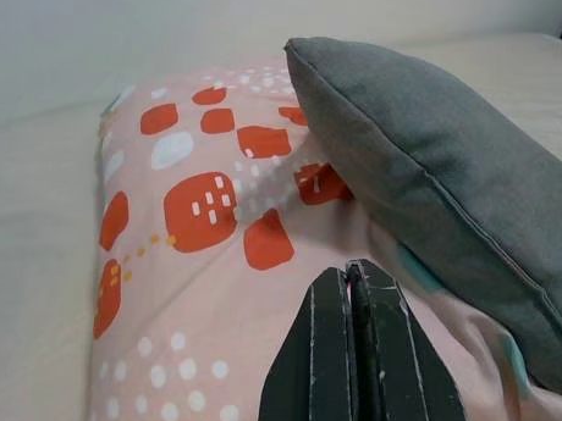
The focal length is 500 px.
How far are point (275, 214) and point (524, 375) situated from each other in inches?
8.77

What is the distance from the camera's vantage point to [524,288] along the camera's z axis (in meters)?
0.317

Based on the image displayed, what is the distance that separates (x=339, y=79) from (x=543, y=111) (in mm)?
762

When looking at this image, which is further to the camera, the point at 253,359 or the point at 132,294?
the point at 132,294

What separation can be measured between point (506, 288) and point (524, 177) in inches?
3.06

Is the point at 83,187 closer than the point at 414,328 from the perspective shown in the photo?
No

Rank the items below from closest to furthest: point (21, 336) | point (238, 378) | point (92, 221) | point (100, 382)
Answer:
point (238, 378), point (100, 382), point (21, 336), point (92, 221)

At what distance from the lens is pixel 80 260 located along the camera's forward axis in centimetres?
58.8

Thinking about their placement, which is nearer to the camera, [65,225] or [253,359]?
[253,359]

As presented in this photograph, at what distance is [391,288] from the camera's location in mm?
89

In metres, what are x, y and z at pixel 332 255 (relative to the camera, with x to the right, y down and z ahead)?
(0.041, 0.035, 0.386)

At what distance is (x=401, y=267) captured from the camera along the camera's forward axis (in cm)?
38.1

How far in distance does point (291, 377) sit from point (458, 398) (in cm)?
2.5

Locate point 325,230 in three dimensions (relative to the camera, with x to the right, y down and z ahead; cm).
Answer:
(3.6, 1.6, 40.2)

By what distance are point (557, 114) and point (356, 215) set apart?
697mm

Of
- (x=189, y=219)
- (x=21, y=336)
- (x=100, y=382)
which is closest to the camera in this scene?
(x=100, y=382)

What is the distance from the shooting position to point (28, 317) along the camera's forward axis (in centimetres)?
53.7

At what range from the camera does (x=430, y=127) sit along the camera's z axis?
1.015 ft

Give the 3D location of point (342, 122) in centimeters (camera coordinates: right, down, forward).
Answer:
(3.9, -5.5, 31.0)

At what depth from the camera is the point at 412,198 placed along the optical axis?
12.74 inches

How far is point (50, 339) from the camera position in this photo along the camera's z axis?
1.677 ft

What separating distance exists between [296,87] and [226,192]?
149 millimetres

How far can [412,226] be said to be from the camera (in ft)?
1.123
